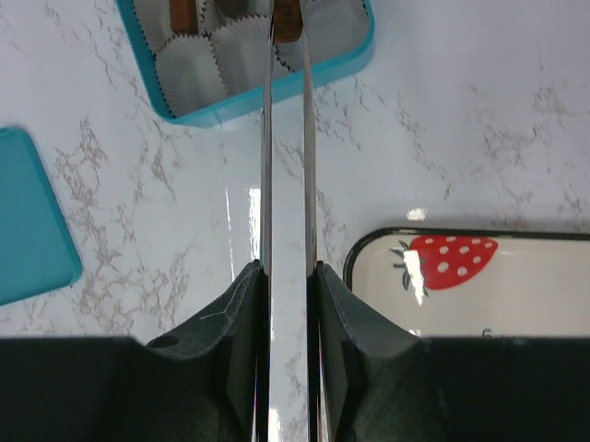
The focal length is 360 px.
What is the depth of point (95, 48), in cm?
35.4
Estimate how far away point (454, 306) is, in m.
0.325
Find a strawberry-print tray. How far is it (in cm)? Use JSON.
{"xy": [439, 283], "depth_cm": 32.3}
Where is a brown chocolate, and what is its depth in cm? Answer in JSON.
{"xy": [286, 22], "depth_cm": 18.7}
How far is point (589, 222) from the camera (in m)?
0.292
